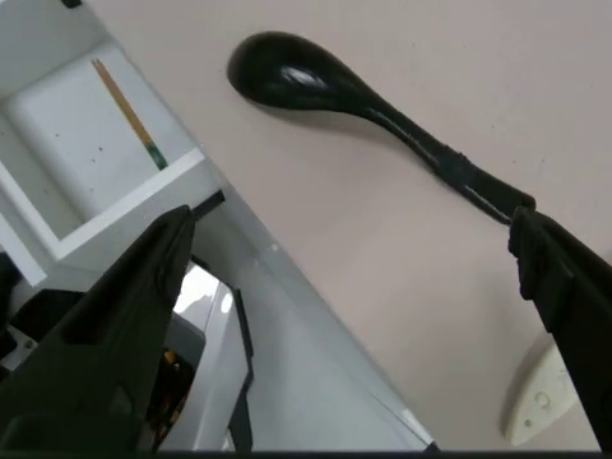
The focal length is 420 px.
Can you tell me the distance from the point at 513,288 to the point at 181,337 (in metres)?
0.63

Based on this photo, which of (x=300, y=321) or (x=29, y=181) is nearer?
(x=29, y=181)

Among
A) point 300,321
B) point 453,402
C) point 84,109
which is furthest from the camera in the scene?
point 300,321

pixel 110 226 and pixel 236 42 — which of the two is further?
pixel 110 226

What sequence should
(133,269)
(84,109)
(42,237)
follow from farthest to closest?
(84,109)
(42,237)
(133,269)

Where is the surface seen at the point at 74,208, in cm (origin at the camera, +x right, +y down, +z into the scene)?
(-32.9, -3.0, 60.3)

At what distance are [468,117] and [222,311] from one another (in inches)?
22.87

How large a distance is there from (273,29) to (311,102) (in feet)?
0.16

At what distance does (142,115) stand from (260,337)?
0.45 m

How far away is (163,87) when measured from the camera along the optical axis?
0.651 feet

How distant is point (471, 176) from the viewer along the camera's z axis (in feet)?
0.62

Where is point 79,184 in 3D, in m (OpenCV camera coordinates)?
(-0.329, -0.066, 0.617)

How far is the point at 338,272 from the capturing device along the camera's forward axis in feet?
0.62

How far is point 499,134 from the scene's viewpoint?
207 mm

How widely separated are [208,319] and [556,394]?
59.9 cm

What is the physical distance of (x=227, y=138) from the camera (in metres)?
0.20

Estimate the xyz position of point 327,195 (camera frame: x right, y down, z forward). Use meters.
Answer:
(0.010, -0.016, 0.194)

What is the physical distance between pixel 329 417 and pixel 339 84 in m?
0.74

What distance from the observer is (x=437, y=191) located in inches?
7.81

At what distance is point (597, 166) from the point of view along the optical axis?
20.9 cm

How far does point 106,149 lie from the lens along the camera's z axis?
0.62 meters

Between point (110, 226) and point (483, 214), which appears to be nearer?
point (483, 214)

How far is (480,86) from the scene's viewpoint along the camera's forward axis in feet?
0.69
